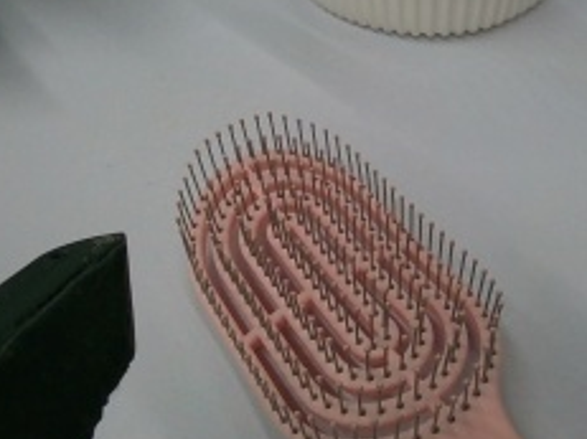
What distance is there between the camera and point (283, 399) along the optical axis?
15.7cm

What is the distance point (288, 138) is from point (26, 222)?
11.1cm

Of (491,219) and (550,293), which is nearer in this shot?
(550,293)

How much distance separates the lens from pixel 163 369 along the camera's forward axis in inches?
7.00

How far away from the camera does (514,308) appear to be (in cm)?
17.0

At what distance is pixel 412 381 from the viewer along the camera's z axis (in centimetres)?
14.3

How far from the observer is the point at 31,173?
249 millimetres

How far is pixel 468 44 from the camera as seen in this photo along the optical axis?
261mm

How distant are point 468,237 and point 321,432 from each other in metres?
0.086

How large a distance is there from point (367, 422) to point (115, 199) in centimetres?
14.2

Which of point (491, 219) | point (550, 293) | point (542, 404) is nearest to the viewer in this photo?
point (542, 404)

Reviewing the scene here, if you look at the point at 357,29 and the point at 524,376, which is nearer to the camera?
the point at 524,376

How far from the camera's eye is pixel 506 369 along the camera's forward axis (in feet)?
0.519

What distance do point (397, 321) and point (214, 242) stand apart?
0.068 meters

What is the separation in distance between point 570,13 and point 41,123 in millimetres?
266

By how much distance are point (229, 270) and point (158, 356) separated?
3.5 centimetres

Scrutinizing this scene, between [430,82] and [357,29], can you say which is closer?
[430,82]

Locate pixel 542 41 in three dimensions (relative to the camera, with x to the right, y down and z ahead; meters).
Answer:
(0.120, -0.085, 0.254)

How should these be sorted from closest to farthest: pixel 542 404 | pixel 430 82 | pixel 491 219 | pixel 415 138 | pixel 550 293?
pixel 542 404
pixel 550 293
pixel 491 219
pixel 415 138
pixel 430 82

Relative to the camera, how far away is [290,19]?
300 millimetres

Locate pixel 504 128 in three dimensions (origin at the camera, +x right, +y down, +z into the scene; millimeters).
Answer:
(87, -38, 221)

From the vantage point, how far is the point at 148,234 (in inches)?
8.49

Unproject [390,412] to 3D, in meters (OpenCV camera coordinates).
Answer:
(0.025, 0.049, 0.139)
